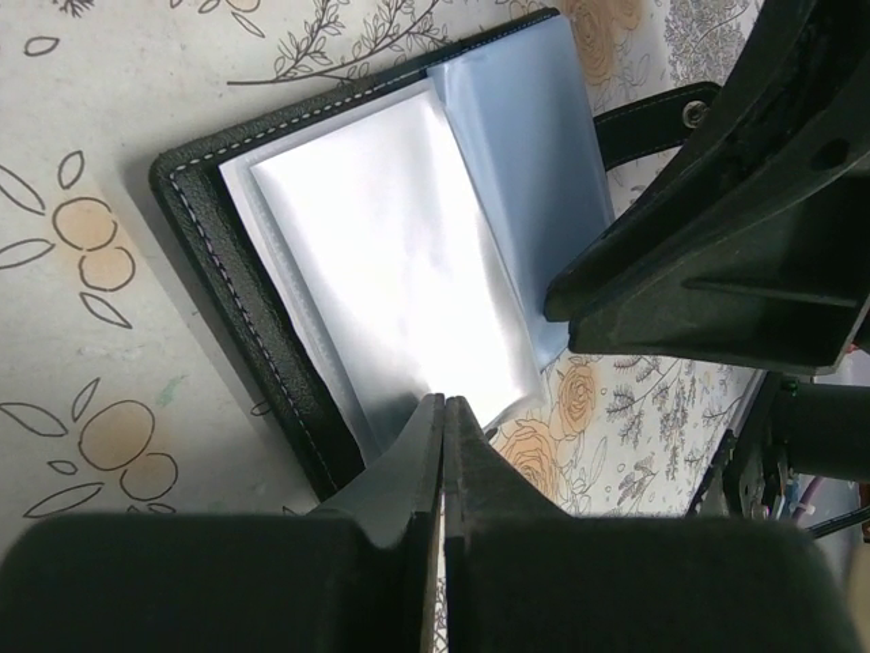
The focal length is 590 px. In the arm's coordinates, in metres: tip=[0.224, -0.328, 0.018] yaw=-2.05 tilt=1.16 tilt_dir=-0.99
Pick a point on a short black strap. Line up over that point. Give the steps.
Short black strap: at (649, 125)
Where the gripper would land: (416, 404)
Gap right in the image ≈ 0.100 m
Gap up in the image ≈ 0.100 m
Image right, in the arm's axes = (cos(yaw), sin(yaw)) = (cos(-2.05), sin(-2.05)) = (-0.461, -0.887)
Image up, in the arm's axes = (-sin(yaw), cos(yaw)) = (0.887, -0.461)
Move = gap right × image right + gap up × image up = 0.100 × (-0.461, -0.887) + 0.100 × (0.887, -0.461) = (0.043, -0.135) m
Target = tip + move = (0.224, -0.328) + (0.043, -0.135) = (0.267, -0.463) m
Length of the move = √(0.043² + (-0.135)²) = 0.142 m
Lined up already (within 0.02 m)? 0.142 ≥ 0.02, so no
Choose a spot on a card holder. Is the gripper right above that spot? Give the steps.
Card holder: at (189, 187)
Where the gripper would land: (416, 404)
Gap right in the image ≈ -0.065 m
Gap up in the image ≈ 0.041 m
Image right, in the arm's axes = (cos(yaw), sin(yaw)) = (cos(-2.05), sin(-2.05)) = (-0.461, -0.887)
Image up, in the arm's axes = (-sin(yaw), cos(yaw)) = (0.887, -0.461)
Move = gap right × image right + gap up × image up = -0.065 × (-0.461, -0.887) + 0.041 × (0.887, -0.461) = (0.066, 0.039) m
Target = tip + move = (0.224, -0.328) + (0.066, 0.039) = (0.290, -0.289) m
Length of the move = √(0.066² + 0.039²) = 0.077 m
Lined up (within 0.02 m)? 0.077 ≥ 0.02, so no
